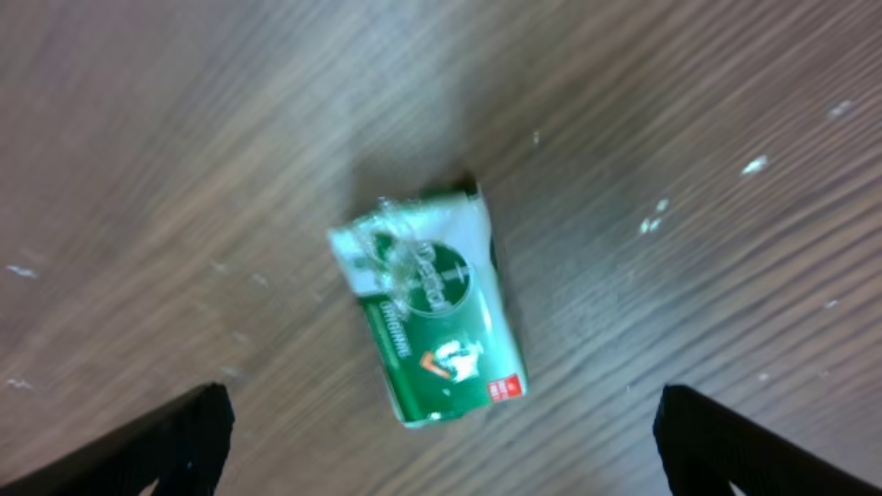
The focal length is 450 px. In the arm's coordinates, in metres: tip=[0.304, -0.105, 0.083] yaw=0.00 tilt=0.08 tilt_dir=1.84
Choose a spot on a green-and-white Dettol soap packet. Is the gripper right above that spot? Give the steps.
Green-and-white Dettol soap packet: pixel (411, 250)
Spot straight below the gripper: (441, 282)
Gap right in the picture ≈ -0.010 m
Gap up in the picture ≈ 0.012 m
Picture right, in the arm's axes = (cos(yaw), sin(yaw)) = (cos(0.00), sin(0.00)) = (1.000, 0.000)
Picture up, in the arm's axes = (-sin(yaw), cos(yaw)) = (0.000, 1.000)
Move = gap right × picture right + gap up × picture up = -0.010 × (1.000, 0.000) + 0.012 × (0.000, 1.000) = (-0.010, 0.012) m
New position = tip + move = (0.304, -0.105) + (-0.010, 0.012) = (0.294, -0.093) m
Length of the move = √((-0.010)² + 0.012²) = 0.016 m
Lined up (within 0.02 m)? 0.016 < 0.02, so yes
